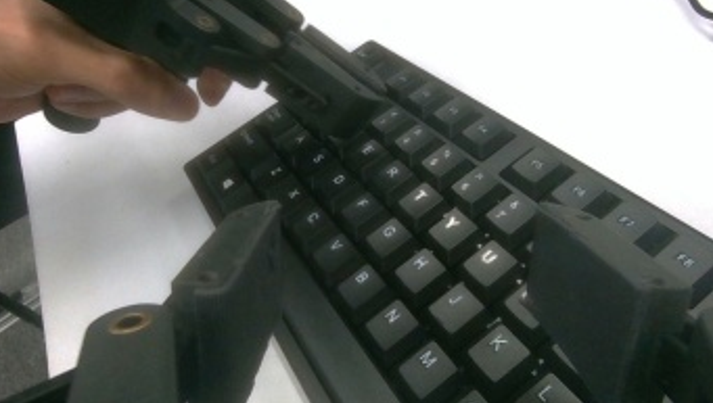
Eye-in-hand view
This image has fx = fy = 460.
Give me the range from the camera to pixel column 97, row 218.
About 0.259 metres.
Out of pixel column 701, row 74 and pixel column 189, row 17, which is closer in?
Pixel column 189, row 17 is closest.
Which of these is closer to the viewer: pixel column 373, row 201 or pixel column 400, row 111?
Pixel column 373, row 201 sits closer.
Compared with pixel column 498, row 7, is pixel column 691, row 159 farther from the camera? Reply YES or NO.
NO
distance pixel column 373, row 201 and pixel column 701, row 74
Looks like 0.163 metres.
